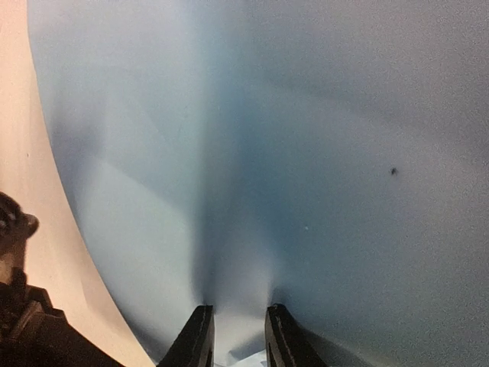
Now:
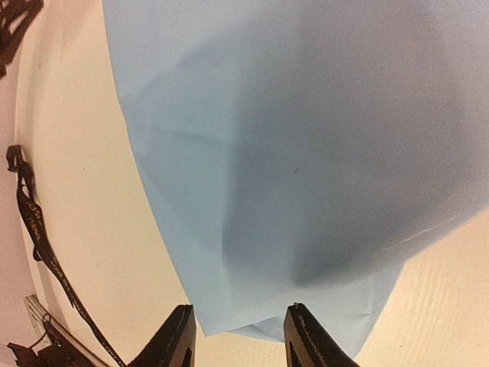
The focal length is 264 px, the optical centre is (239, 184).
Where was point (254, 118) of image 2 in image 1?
[251, 65]
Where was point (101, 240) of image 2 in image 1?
[49, 249]
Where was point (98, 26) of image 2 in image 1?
out of view
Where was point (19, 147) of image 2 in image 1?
out of view
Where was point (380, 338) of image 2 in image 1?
out of view
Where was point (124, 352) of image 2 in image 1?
out of view
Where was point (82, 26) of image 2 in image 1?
out of view
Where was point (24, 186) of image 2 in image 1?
out of view
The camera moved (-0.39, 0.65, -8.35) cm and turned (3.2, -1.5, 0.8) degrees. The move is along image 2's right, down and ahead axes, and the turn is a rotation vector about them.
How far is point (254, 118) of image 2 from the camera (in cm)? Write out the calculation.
Same point in image 1: (251, 65)
Lens distortion: too large to triangulate
Depth by eye ≈ 17.1 cm
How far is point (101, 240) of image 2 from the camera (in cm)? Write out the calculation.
Same point in image 1: (49, 249)
Lens distortion: too large to triangulate
Depth by eye ≈ 27.4 cm
